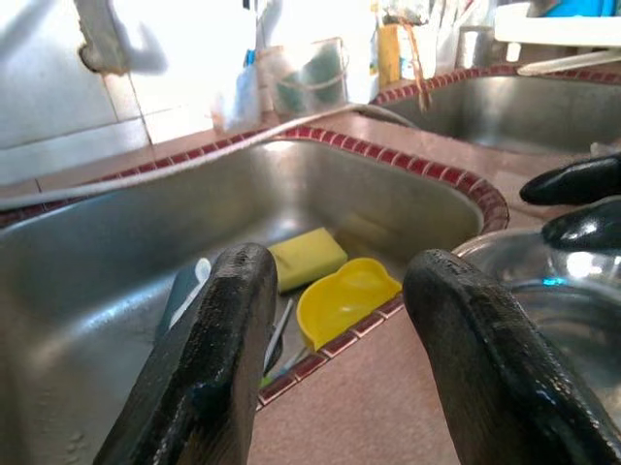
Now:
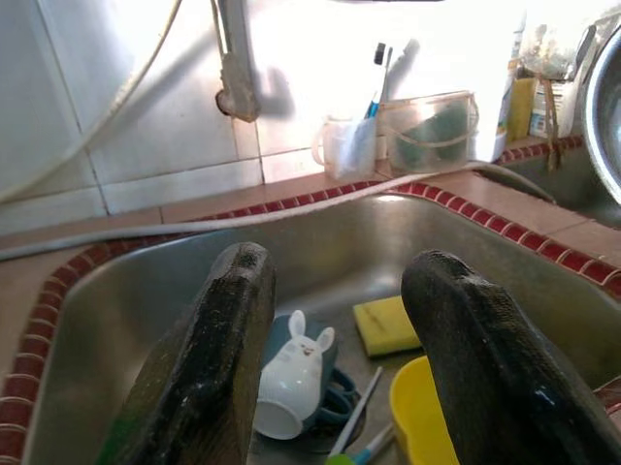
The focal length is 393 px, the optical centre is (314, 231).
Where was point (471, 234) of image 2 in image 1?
[354, 166]
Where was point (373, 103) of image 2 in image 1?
[249, 50]
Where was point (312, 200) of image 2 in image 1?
[203, 152]
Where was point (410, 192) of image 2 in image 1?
[297, 135]
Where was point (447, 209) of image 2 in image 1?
[332, 147]
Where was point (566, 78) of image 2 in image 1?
[423, 22]
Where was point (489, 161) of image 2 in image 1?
[367, 102]
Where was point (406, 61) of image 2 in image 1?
[277, 9]
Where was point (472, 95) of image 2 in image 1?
[340, 37]
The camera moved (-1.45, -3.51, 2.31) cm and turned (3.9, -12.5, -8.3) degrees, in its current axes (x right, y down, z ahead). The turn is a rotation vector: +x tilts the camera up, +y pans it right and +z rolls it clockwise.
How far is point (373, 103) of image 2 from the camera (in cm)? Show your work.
Match in image 1: (249, 50)
Lens distortion: small
With the camera's turn undone = (249, 50) rotated by (-3.9, 12.5, 8.3) degrees = (360, 81)
Parallax in y = 81 - 103 = -22 px
Pixels from centre = 81 - 231 = -150 px
Depth = (focal length · move down - pixels from centre · move ahead) / parallax = (393 · (-3.51) - (-150) · 2.31) / (-22) = (-1379.43 - (-346.5)) / (-22) = -1032.93 / (-22) = 47.0 cm
